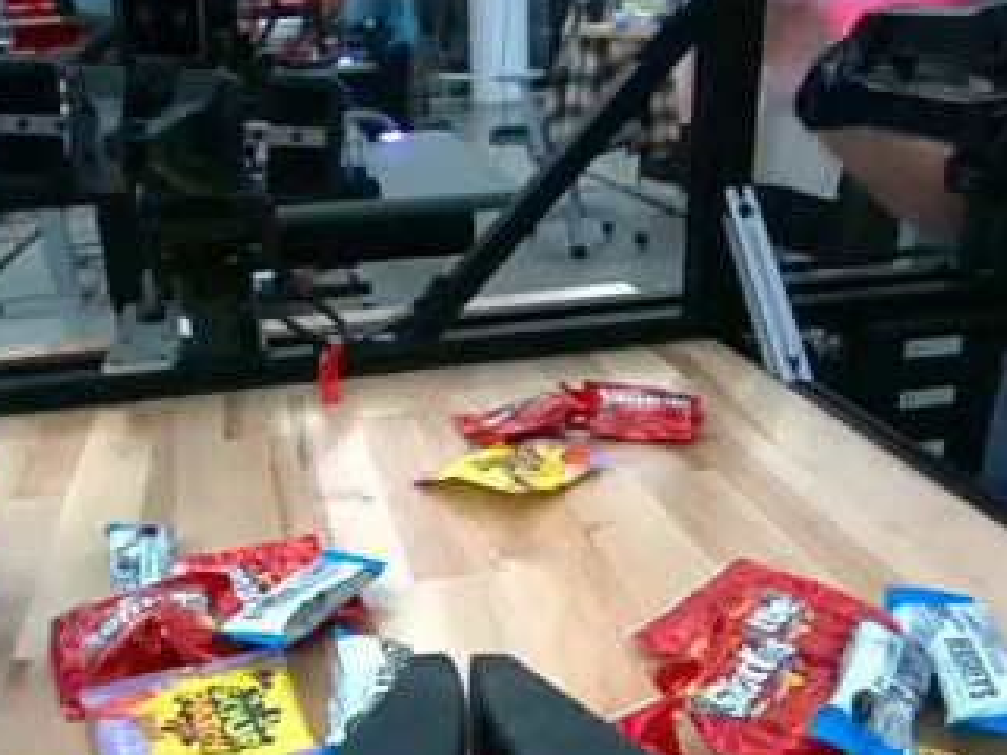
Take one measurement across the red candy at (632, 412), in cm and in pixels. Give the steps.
Physical span ≈ 6.8 cm
Endpoints: (580, 406), (699, 420)
Span in pixels = √((699 − 580)² + (420 − 406)²) = 120 px
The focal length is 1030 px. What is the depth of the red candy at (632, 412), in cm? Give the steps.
Depth = focal length × physical span ÷ span in pixels = 1030 × 6.8 ÷ 120 = 58.4 cm
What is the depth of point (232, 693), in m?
0.373
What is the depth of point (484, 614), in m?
0.432
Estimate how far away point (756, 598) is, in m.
0.416
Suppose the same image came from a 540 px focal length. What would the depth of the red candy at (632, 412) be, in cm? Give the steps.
Depth = focal length × physical span ÷ span in pixels = 540 × 6.8 ÷ 120 = 30.6 cm
